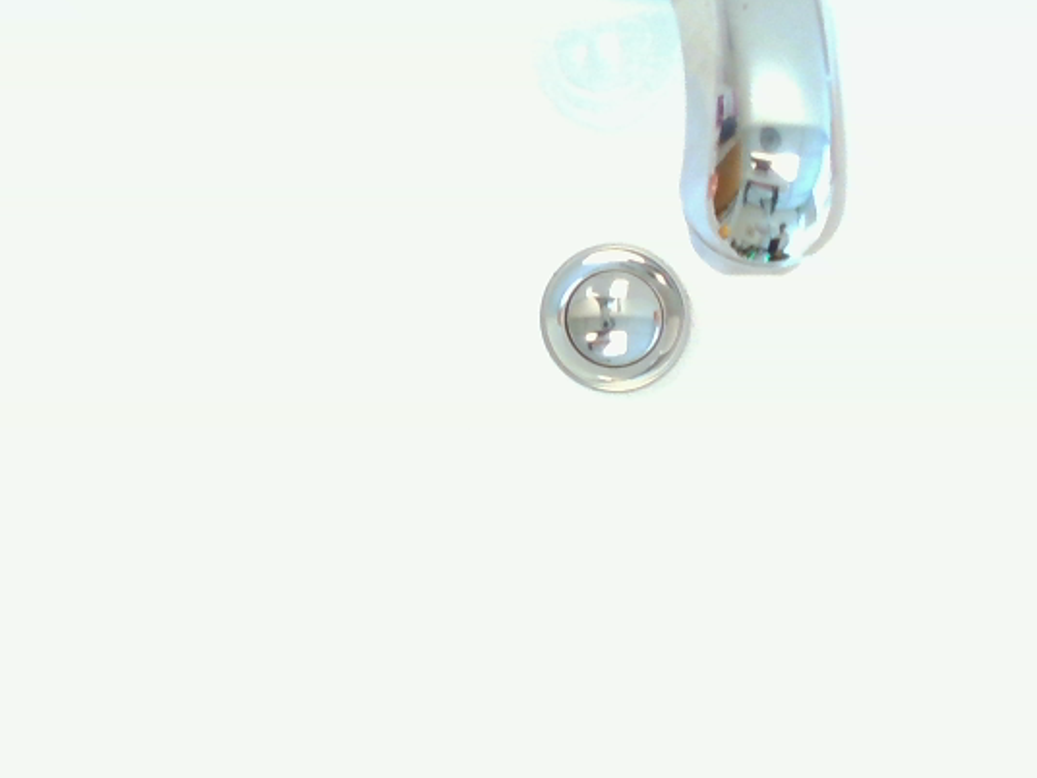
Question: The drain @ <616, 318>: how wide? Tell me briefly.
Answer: In reality, the drain @ <616, 318> is 6.0 cm wide.

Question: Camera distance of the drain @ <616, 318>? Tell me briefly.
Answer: The distance from the camera to the drain @ <616, 318> is 47.7 cm.

